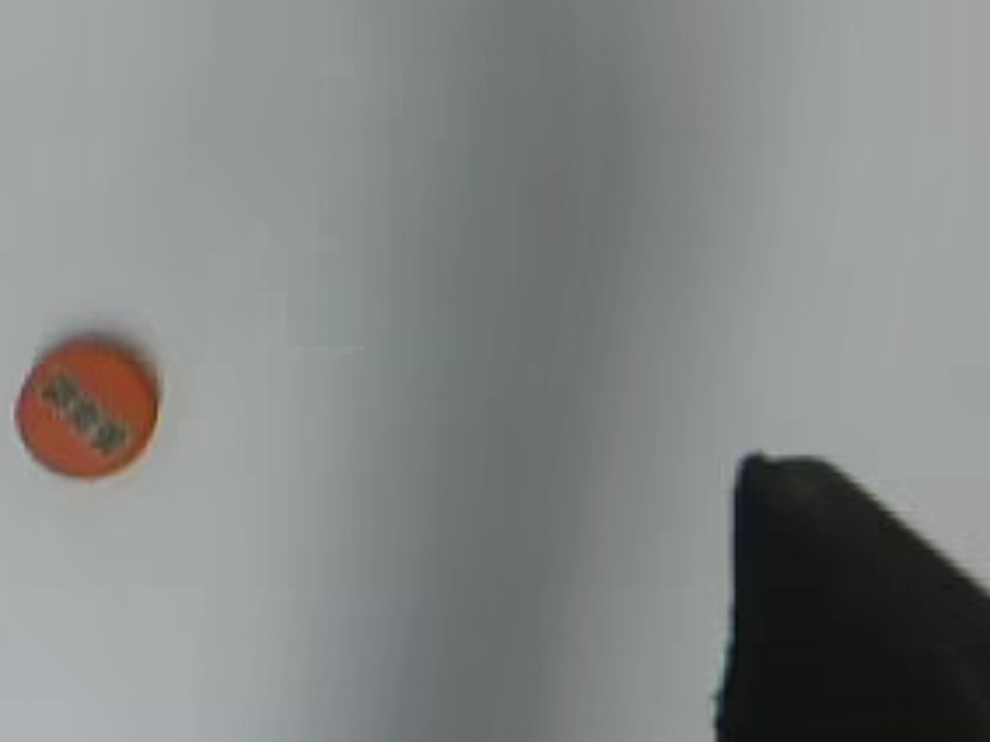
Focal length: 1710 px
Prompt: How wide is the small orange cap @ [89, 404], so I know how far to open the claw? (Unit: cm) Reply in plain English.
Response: I'd estimate 2.9 centimetres.

